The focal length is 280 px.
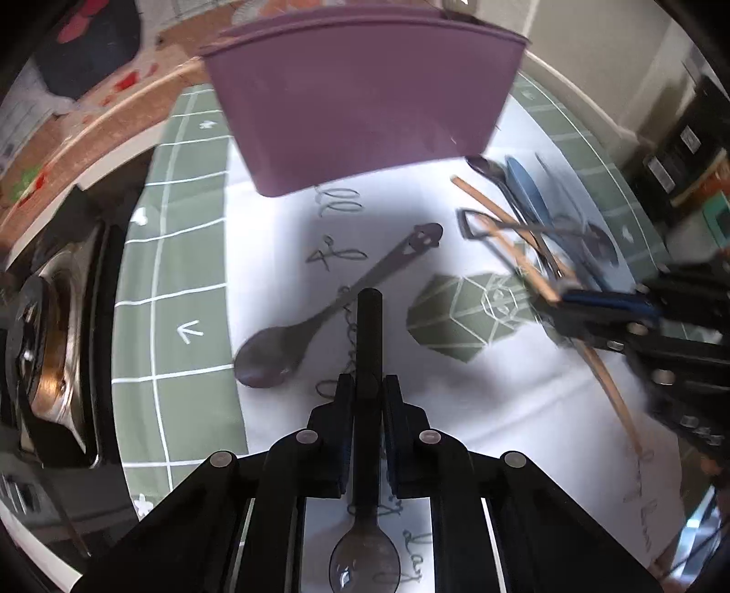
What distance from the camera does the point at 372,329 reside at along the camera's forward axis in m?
0.132

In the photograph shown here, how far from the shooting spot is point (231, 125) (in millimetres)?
108

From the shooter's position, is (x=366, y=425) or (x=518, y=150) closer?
(x=366, y=425)

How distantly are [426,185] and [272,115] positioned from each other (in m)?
0.106

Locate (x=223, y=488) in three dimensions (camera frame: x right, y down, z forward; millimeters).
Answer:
(-37, 46, 55)

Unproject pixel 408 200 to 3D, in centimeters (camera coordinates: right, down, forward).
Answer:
(2.6, -6.7, 16.5)

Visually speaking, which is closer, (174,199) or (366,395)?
(366,395)

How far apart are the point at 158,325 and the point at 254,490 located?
0.115 metres

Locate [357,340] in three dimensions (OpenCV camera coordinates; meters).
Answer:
(-0.004, 0.015, 0.130)

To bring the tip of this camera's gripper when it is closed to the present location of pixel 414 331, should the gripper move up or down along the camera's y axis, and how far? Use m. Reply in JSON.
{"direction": "up", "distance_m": 0.023}

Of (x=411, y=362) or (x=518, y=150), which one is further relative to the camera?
(x=518, y=150)

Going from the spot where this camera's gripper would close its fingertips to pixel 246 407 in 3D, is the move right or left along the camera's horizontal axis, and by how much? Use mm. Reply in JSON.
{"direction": "left", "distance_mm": 58}

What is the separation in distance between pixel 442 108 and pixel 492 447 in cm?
19.0

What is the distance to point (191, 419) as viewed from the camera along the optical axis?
0.113 m

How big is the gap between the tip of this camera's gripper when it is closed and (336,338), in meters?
0.025

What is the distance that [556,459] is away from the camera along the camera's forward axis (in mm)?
112

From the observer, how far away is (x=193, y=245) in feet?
0.487

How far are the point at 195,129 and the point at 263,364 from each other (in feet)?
0.716

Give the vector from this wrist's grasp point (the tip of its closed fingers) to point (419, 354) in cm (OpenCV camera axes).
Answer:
(2.6, -1.2, 0.4)

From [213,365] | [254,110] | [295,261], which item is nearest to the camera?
[254,110]

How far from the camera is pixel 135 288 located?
130 mm

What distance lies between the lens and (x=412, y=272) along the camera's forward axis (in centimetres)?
14.9

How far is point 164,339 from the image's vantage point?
0.125 m

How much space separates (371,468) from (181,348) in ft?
0.372

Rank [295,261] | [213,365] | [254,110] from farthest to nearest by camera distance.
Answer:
[295,261]
[213,365]
[254,110]

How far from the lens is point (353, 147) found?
0.477 feet

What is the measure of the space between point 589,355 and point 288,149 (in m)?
0.216
